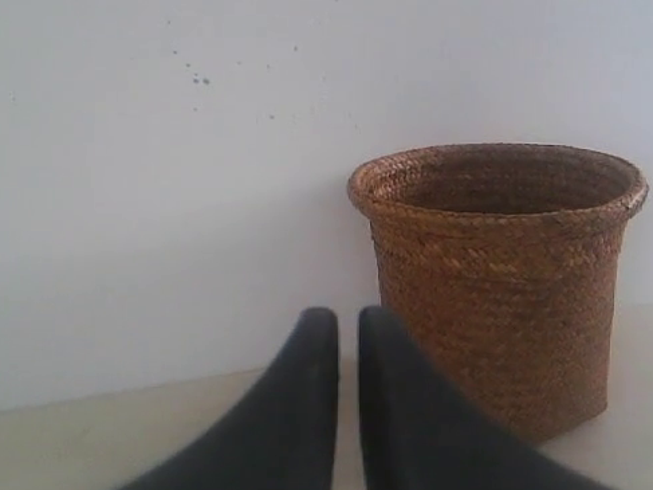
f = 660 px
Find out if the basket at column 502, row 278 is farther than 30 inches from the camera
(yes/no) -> no
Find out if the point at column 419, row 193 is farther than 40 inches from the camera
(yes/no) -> no
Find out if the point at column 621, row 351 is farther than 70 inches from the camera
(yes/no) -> no
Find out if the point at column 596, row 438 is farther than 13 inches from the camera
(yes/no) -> yes
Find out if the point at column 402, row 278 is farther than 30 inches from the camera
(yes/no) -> no
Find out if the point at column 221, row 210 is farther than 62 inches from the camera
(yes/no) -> no
